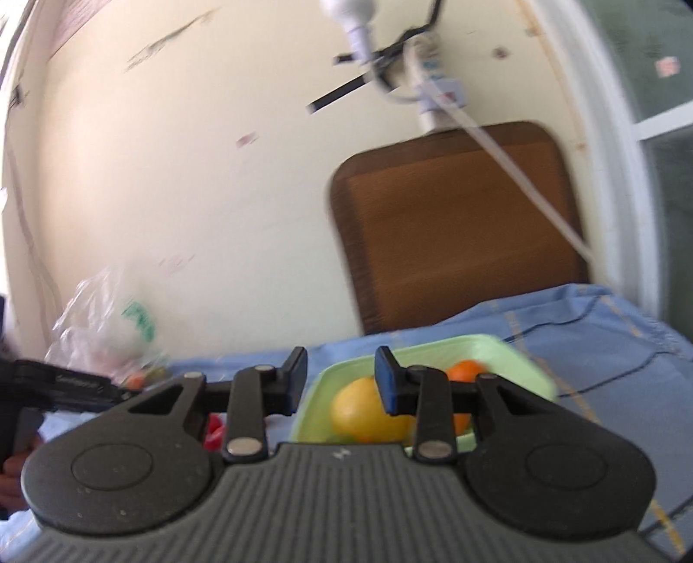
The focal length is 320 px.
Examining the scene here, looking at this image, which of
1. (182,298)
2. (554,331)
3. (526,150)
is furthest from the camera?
(182,298)

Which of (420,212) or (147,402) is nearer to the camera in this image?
(147,402)

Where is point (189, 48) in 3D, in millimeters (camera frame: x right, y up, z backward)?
(-314, 486, -501)

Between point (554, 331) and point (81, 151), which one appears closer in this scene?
point (554, 331)

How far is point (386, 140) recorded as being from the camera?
1.503 ft

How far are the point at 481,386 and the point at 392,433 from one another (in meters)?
0.154

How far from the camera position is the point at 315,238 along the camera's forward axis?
0.506 metres

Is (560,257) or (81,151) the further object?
(81,151)

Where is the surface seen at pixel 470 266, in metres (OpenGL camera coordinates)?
(0.192, 0.017, -0.444)

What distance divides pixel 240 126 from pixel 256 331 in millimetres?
365

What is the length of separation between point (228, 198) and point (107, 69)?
1.929ft

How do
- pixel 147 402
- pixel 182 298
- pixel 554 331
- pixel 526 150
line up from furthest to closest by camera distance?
pixel 182 298 → pixel 526 150 → pixel 554 331 → pixel 147 402

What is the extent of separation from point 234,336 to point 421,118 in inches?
19.07

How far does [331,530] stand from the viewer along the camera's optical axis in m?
0.036

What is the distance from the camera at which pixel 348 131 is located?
471 mm

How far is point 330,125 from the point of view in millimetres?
475

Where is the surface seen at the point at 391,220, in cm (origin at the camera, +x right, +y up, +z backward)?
(7.5, 8.2, -45.3)

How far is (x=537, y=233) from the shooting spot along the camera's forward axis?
417 mm

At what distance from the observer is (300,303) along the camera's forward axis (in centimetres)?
52.7

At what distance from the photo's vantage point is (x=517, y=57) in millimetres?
391

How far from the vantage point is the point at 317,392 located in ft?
0.906

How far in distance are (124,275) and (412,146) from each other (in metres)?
0.611

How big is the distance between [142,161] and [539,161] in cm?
73.5
